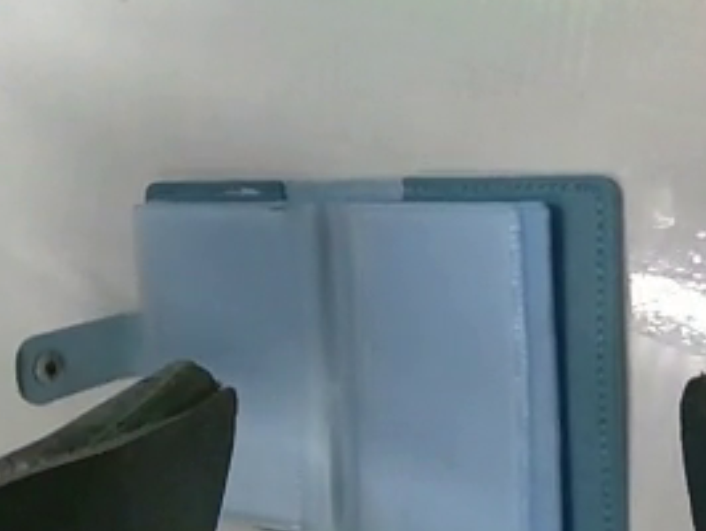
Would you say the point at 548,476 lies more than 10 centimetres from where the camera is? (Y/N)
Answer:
Y.
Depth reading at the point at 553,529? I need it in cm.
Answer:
~23.9 centimetres.
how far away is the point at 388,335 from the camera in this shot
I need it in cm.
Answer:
~26.7 centimetres.
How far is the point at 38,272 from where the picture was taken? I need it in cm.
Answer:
~38.3 centimetres.
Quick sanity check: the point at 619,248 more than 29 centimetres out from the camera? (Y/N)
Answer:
N.
